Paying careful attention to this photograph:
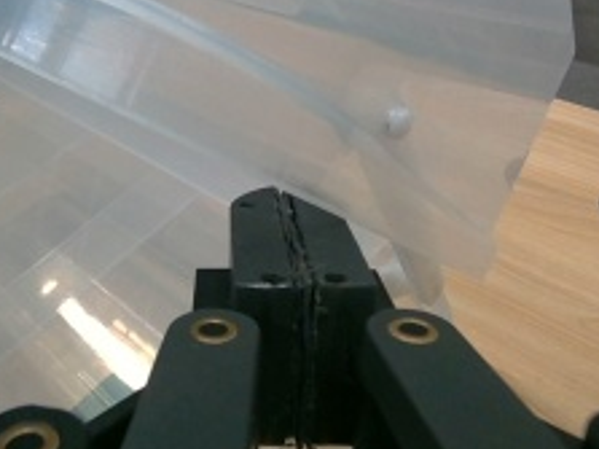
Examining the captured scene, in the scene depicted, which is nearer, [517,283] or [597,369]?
[597,369]

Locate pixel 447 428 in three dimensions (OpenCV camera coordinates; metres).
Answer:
(0.014, 0.020, 0.059)

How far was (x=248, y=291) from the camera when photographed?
0.08 m

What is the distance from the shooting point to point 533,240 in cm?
36.5

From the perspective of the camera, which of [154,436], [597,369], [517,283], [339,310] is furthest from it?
[517,283]

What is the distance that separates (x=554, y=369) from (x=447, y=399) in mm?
272

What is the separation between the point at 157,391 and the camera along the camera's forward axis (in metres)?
0.06

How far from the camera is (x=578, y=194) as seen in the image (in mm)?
388

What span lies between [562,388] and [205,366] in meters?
0.28

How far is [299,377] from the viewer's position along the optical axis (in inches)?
3.37

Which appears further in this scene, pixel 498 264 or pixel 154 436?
pixel 498 264

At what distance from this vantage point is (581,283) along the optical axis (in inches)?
13.44

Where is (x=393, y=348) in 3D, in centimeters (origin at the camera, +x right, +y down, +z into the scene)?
(1.1, 1.5, 7.2)

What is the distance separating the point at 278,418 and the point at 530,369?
0.25m

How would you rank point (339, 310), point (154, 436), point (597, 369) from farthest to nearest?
point (597, 369) > point (339, 310) > point (154, 436)

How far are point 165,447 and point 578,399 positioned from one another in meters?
0.29

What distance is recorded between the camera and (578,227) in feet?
1.22

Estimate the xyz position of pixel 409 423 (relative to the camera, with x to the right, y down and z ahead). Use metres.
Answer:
(0.011, 0.021, 0.063)

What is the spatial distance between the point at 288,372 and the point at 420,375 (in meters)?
0.02

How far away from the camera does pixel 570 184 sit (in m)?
0.40

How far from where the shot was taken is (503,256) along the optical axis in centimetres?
35.7

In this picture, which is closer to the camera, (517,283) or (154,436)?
(154,436)
